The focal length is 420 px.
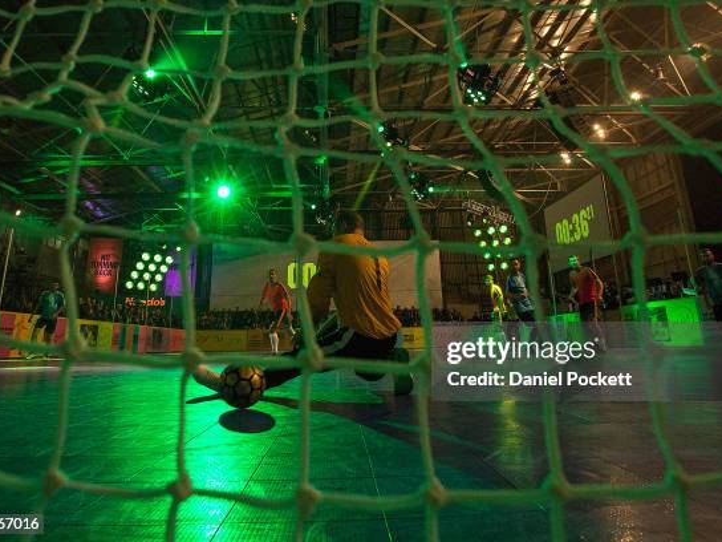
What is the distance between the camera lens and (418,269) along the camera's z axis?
4.28ft

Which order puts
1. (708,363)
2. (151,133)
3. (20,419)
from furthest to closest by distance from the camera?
(151,133)
(708,363)
(20,419)

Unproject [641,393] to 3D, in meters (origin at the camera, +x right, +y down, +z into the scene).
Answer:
(2.22, 0.97, 3.31)

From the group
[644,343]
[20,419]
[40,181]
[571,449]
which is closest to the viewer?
[644,343]

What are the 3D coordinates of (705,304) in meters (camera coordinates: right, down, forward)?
(8.29, 0.82, 10.10)

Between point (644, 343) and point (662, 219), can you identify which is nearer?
point (644, 343)

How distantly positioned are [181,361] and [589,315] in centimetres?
659

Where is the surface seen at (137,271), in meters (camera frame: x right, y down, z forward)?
(-9.20, 0.03, 17.08)

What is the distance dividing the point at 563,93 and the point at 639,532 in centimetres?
1058

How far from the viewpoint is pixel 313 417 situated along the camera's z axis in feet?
8.13

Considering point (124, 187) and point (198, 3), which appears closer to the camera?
point (198, 3)

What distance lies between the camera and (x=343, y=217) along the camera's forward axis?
113 inches

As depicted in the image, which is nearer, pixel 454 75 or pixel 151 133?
pixel 454 75

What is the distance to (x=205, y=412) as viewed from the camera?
2.56m

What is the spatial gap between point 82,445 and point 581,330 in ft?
23.2

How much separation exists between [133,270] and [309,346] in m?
18.4

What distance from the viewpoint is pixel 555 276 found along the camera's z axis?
2014cm

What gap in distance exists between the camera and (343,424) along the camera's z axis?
7.63 feet

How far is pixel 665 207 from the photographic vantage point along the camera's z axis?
50.2ft

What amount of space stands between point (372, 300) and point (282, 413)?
35.6 inches

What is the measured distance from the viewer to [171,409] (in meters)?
2.77

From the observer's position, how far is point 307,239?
1.25 meters

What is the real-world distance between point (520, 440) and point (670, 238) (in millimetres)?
1118
